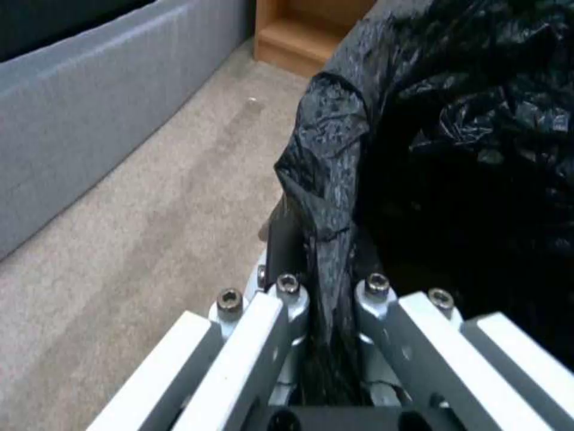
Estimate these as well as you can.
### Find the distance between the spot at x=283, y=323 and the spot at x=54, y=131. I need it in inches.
about 20.4in

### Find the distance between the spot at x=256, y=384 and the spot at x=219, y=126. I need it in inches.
about 27.1in

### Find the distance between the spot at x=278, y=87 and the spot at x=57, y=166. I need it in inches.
about 23.1in

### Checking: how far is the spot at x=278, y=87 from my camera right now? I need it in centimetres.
about 87.8cm

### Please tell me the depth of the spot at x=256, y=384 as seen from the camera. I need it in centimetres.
about 7.0cm

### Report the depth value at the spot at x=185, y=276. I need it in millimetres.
about 469mm

